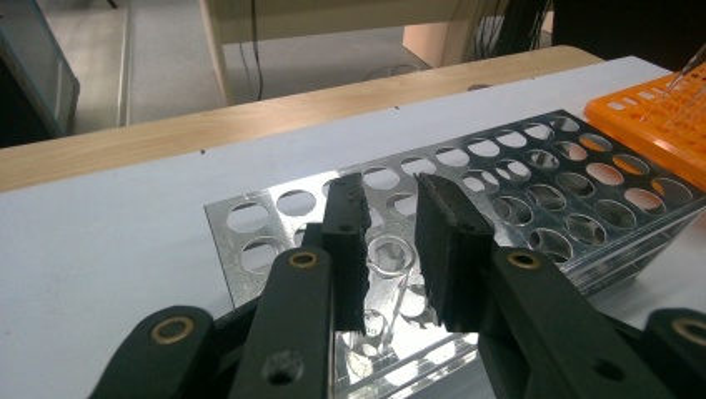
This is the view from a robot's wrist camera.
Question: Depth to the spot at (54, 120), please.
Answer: 1.21 metres

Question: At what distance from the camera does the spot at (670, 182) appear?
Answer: 0.20 metres

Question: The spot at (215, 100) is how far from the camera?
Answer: 1.72 metres

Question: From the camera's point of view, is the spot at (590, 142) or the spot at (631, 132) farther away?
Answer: The spot at (631, 132)

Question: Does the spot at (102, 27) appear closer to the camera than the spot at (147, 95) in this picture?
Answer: Nope

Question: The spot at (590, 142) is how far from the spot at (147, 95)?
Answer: 1.95 metres

